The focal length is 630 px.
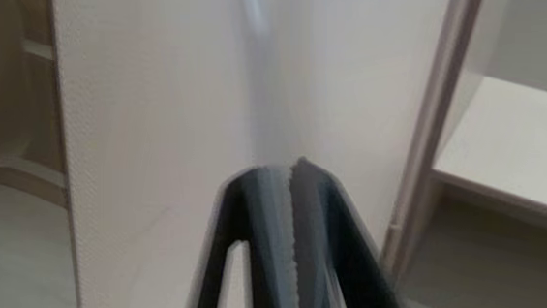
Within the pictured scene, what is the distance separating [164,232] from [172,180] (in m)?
0.028

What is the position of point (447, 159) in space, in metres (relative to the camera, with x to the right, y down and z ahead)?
(0.306, 0.011, 1.169)

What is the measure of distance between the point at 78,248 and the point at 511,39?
4.573ft

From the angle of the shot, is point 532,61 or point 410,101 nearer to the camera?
point 410,101

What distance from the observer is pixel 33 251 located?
0.205 m

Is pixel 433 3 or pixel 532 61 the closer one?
pixel 433 3

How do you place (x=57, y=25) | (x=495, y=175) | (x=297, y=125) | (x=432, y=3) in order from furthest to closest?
(x=495, y=175), (x=432, y=3), (x=297, y=125), (x=57, y=25)

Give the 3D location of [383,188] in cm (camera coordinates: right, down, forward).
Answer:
(15.3, 5.0, 91.9)

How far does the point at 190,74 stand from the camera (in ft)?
0.974

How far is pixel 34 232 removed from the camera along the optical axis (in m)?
0.202

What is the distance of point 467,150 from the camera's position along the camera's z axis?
47.58 inches

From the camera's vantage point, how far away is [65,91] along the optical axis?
8.56 inches

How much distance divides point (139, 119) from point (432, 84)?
78.2cm

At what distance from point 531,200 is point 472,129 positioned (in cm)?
23.3

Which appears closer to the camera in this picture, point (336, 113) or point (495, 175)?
point (336, 113)

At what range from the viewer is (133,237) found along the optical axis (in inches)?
11.47

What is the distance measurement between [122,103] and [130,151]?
0.024 metres

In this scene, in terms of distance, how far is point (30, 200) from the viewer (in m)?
0.195

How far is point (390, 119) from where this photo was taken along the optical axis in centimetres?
80.7

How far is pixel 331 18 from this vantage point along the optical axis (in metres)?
0.469

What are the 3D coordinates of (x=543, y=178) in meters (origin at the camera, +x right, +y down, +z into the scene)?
(0.471, 0.046, 1.164)

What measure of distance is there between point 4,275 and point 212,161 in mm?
164

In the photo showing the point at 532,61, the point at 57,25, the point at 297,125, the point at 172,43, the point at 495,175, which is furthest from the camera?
the point at 532,61
